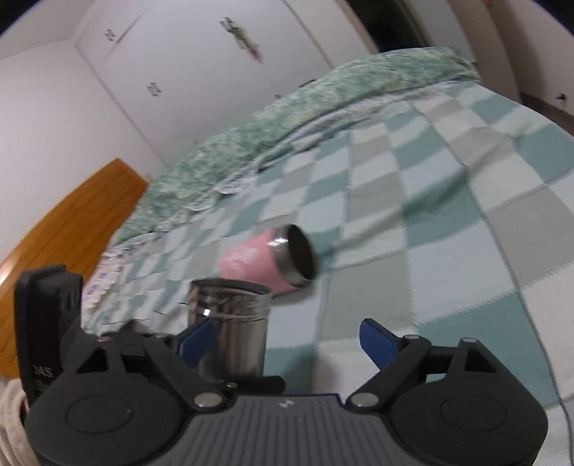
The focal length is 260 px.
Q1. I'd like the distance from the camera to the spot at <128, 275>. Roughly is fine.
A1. 91 centimeters

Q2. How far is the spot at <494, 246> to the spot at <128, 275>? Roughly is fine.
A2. 108 centimeters

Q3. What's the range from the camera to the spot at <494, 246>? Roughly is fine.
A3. 20 centimeters

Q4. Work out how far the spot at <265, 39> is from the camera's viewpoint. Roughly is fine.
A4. 138 centimeters

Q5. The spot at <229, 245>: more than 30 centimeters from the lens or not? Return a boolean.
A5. True

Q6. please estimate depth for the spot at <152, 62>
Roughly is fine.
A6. 154 centimeters

